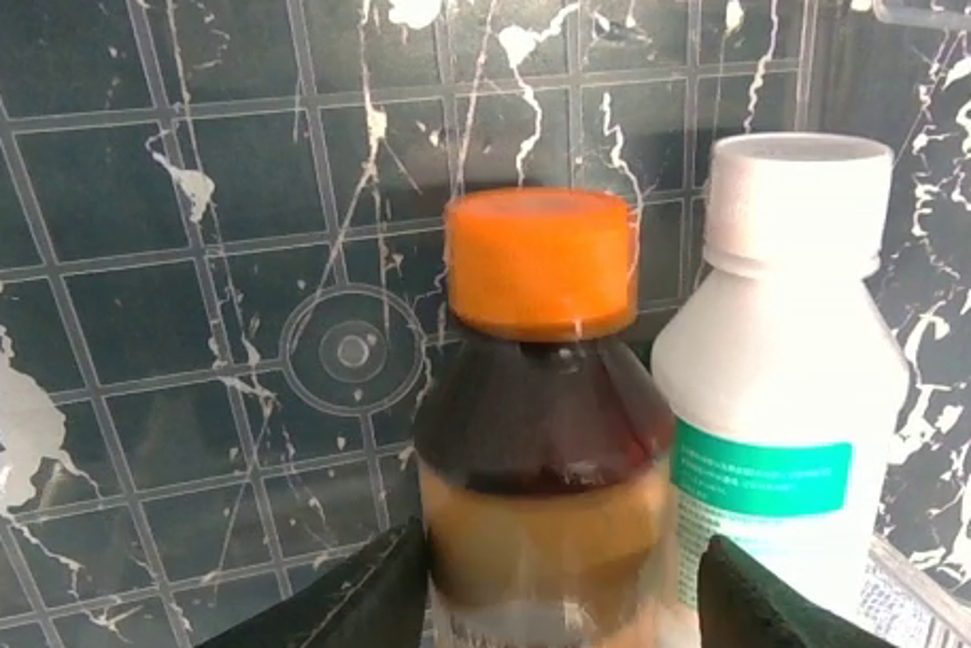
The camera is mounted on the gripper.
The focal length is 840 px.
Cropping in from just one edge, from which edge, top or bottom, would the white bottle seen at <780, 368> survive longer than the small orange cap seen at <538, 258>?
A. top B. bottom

A

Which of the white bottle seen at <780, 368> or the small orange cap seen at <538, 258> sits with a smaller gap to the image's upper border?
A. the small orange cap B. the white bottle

A

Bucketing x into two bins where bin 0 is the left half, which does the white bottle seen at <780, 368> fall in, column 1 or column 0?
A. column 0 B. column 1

B

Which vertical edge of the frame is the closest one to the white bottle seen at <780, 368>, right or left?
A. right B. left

A

